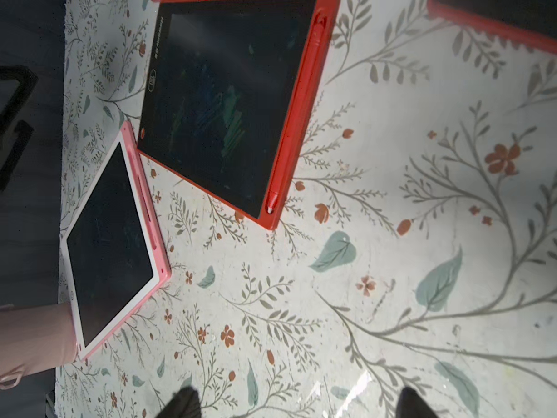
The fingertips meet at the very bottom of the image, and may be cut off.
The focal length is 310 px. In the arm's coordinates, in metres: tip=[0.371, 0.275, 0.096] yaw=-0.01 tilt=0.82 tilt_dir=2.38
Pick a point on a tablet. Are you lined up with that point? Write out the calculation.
Tablet: at (239, 55)
Where the gripper would land, going straight down: (399, 342)
Gap right in the picture ≈ -0.115 m
Gap up in the picture ≈ 0.182 m
Picture right, in the arm's axes = (cos(yaw), sin(yaw)) = (cos(-0.01), sin(-0.01)) = (1.000, -0.010)
Picture up, in the arm's axes = (-sin(yaw), cos(yaw)) = (0.010, 1.000)
Move = gap right × picture right + gap up × picture up = -0.115 × (1.000, -0.010) + 0.182 × (0.010, 1.000) = (-0.113, 0.183) m
Goal = tip + move = (0.371, 0.275) + (-0.113, 0.183) = (0.258, 0.458) m
Length of the move = √((-0.113)² + 0.183²) = 0.215 m
Lined up (within 0.02 m)? 0.215 ≥ 0.02, so no
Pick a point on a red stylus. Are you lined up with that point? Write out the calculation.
Red stylus: at (284, 168)
Where the gripper would land, going straight down: (399, 342)
Gap right in the picture ≈ -0.073 m
Gap up in the picture ≈ 0.095 m
Picture right, in the arm's axes = (cos(yaw), sin(yaw)) = (cos(-0.01), sin(-0.01)) = (1.000, -0.010)
Picture up, in the arm's axes = (-sin(yaw), cos(yaw)) = (0.010, 1.000)
Move = gap right × picture right + gap up × picture up = -0.073 × (1.000, -0.010) + 0.095 × (0.010, 1.000) = (-0.072, 0.096) m
Goal = tip + move = (0.371, 0.275) + (-0.072, 0.096) = (0.299, 0.371) m
Length of the move = √((-0.072)² + 0.096²) = 0.120 m
Lined up (within 0.02 m)? 0.120 ≥ 0.02, so no
